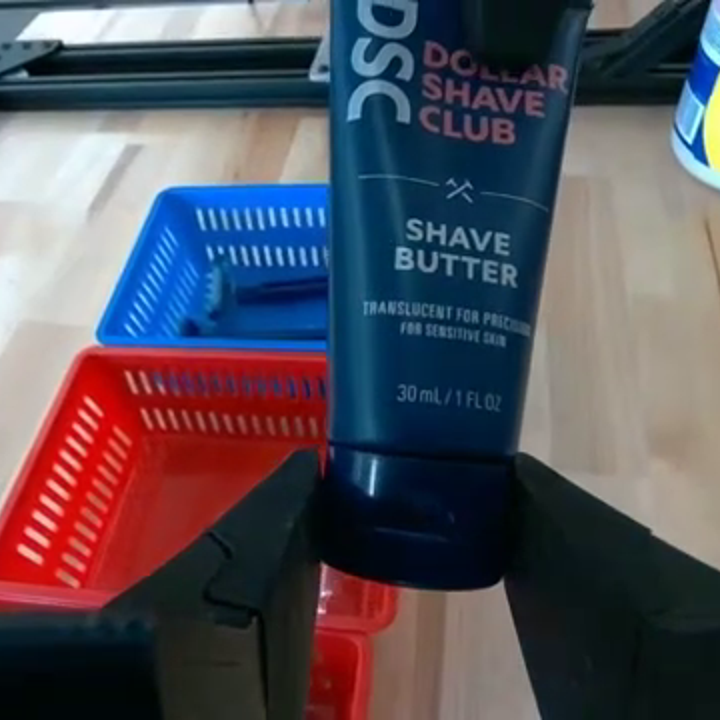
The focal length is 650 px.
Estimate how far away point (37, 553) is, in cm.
25.3
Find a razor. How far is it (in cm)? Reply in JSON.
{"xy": [263, 297], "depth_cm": 38.8}
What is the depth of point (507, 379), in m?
0.09
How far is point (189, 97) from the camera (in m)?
0.53
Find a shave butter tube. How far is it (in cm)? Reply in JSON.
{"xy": [433, 301], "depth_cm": 8.8}
